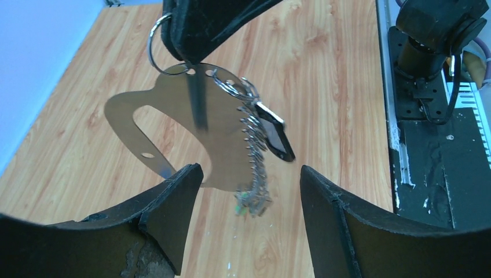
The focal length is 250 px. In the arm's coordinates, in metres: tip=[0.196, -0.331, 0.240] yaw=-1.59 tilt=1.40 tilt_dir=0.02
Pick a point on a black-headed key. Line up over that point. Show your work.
Black-headed key: at (275, 136)
Going straight down, the gripper lands at: (248, 171)
Error right in the picture ≈ 0.020 m
Error up in the picture ≈ 0.007 m
Picture right, in the arm's axes = (cos(yaw), sin(yaw)) = (cos(-1.59), sin(-1.59)) = (-0.019, -1.000)
Picture up, in the arm's axes = (-sin(yaw), cos(yaw)) = (1.000, -0.019)
Move = error right × picture right + error up × picture up = 0.020 × (-0.019, -1.000) + 0.007 × (1.000, -0.019) = (0.007, -0.020) m
Target = tip + move = (0.196, -0.331) + (0.007, -0.020) = (0.203, -0.351) m
Distance to move = √(0.007² + (-0.020)²) = 0.021 m
Lined up already (within 0.02 m)? 0.021 ≥ 0.02, so no
